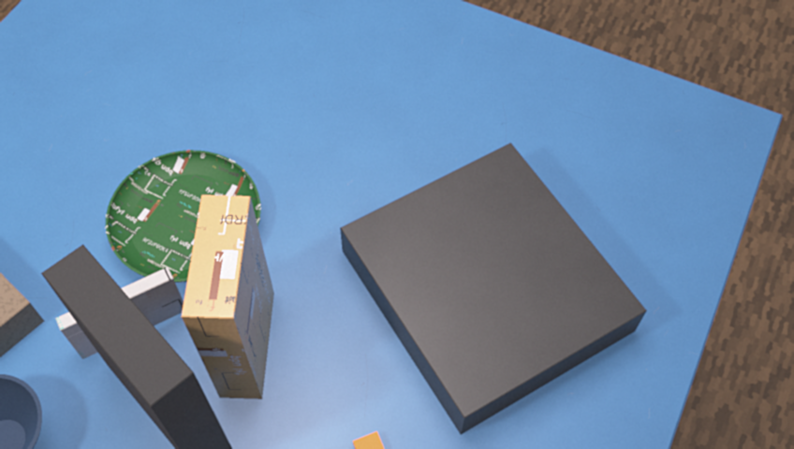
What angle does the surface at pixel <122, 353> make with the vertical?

Approximately 90°

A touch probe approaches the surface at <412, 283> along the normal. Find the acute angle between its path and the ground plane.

Approximately 90°

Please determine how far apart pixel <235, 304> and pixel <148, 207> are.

Approximately 11 in

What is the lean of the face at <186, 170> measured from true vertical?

Approximately 68°

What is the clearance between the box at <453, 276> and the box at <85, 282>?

Approximately 7 in

